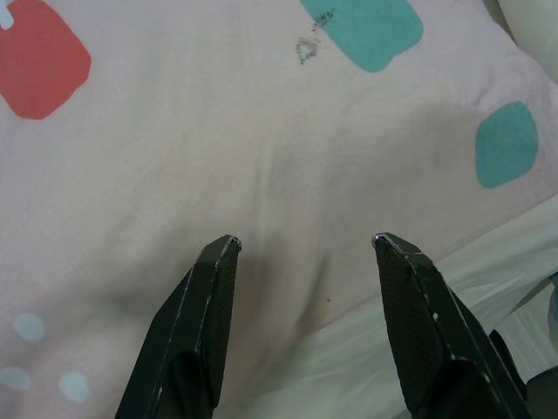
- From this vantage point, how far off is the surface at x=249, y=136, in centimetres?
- ~13.9 centimetres.
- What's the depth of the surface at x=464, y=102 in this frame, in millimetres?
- ~163 millimetres.
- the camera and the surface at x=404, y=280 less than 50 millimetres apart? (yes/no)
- No.
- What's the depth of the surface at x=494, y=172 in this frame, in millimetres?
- ~182 millimetres.
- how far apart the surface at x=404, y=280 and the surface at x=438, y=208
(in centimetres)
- ~11.0 centimetres.
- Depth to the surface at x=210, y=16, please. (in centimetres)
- ~14.7 centimetres.
